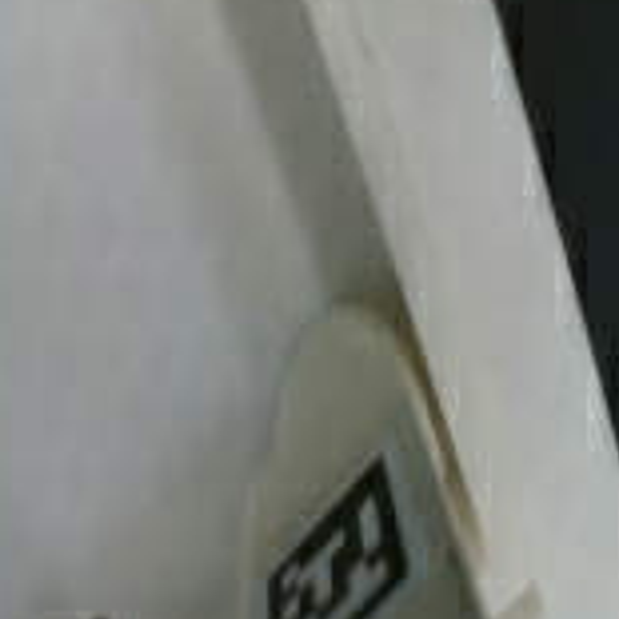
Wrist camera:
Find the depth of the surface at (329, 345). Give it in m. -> The depth is 0.130 meters.
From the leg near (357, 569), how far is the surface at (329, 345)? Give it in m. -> I get 0.051 meters.
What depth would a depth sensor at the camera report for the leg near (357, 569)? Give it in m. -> Maybe 0.082 meters.
